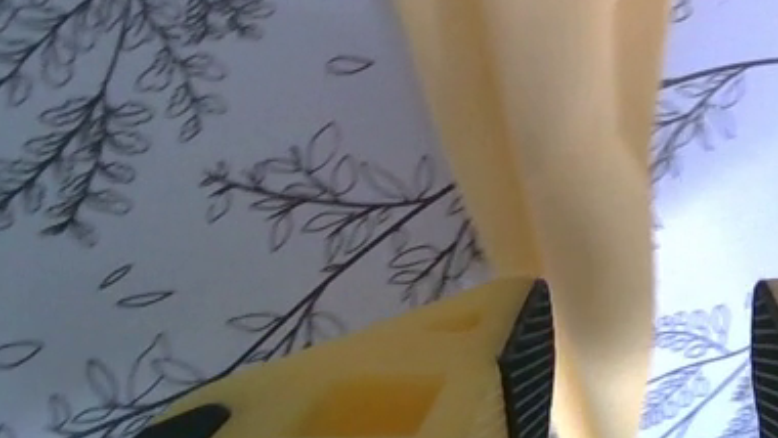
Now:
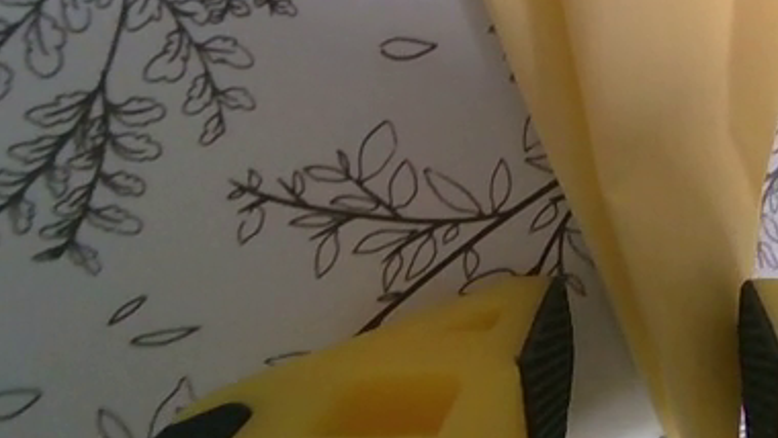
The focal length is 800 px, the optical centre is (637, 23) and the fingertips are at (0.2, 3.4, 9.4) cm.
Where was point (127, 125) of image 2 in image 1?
[121, 125]
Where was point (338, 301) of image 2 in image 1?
[289, 271]
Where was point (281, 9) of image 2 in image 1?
[248, 33]
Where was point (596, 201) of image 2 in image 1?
[512, 194]
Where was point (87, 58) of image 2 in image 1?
[91, 71]
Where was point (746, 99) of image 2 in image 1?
[629, 109]
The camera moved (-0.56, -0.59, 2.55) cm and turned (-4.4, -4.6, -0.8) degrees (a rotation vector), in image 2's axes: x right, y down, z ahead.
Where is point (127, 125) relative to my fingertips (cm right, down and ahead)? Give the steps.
In image 1: (121, 125)
Lens distortion: small
Corrected for the turn = (121, 125) rotated by (4.4, 4.6, 0.8) degrees = (210, 53)
Disparity in x = 210 - 127 = 83 px
Pixels from centre = 210 - 637 = -427 px
Depth = (focal length · move right - pixels from centre · move ahead) / disparity = (800 · (-0.56) - (-427) · 2.55) / 83 = (-448 - (-1088.85)) / 83 = 640.85 / 83 = 7.7 cm
Right of the camera = (x - centre x) · depth / focal length = (127 - 637) · 7.7 / 800 = -4.9 cm
Down from the camera = (y - centre y) · depth / focal length = (125 - 23) · 7.7 / 800 = 1.0 cm
From the fingertips = (right, down, depth) - fingertips = (-4.9, 1.0, 7.7) - (0.2, 3.4, 9.4) = (-5.1, -2.4, -1.7) cm
Between the fingers? no
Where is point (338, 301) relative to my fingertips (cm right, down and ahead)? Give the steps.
In image 1: (289, 271)
Lens distortion: small
Corrected for the turn = (289, 271) rotated by (4.4, 4.6, 0.8) degrees = (366, 194)
Disparity in y = 194 - 301 = -107 px
Pixels from centre = 194 - 23 = 171 px
Depth = (focal length · move down - pixels from centre · move ahead) / disparity = (800 · (-0.59) - 171 · 2.55) / (-107) = (-472 - 436.05) / (-107) = -908.05 / (-107) = 8.5 cm
Right of the camera = (x - centre x) · depth / focal length = (338 - 637) · 8.5 / 800 = -3.2 cm
Down from the camera = (y - centre y) · depth / focal length = (301 - 23) · 8.5 / 800 = 3.0 cm
From the fingertips = (right, down, depth) - fingertips = (-3.2, 3.0, 8.5) - (0.2, 3.4, 9.4) = (-3.4, -0.4, -0.9) cm
Between the fingers? maybe
